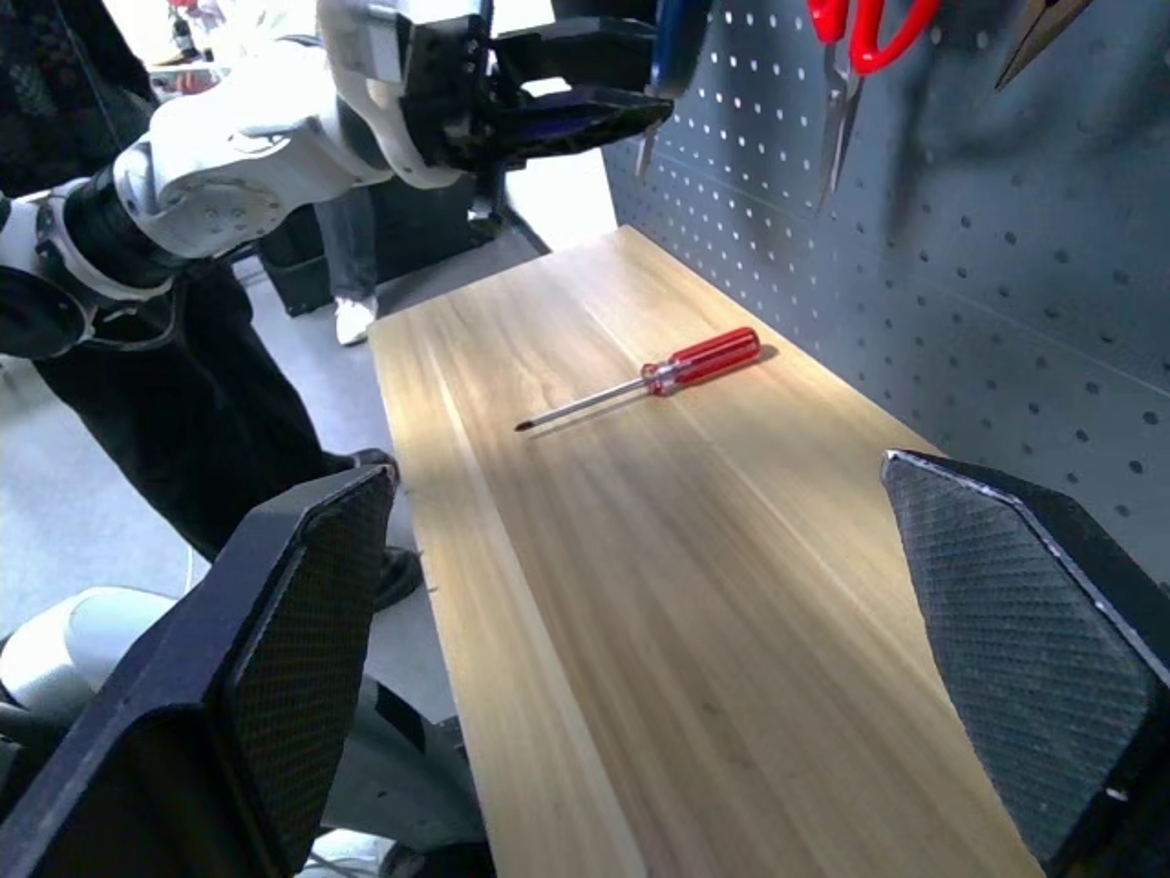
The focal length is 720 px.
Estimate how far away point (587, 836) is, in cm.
28.1
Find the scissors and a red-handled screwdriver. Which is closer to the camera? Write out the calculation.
Scissors: pixel (867, 59), depth ≈ 28.6 cm
Red-handled screwdriver: pixel (717, 355), depth ≈ 50.8 cm
Compare the depths: 28.6 < 50.8
Answer: scissors
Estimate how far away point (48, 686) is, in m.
0.364
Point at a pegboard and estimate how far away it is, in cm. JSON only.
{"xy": [977, 278], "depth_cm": 33.8}
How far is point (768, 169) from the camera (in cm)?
47.7
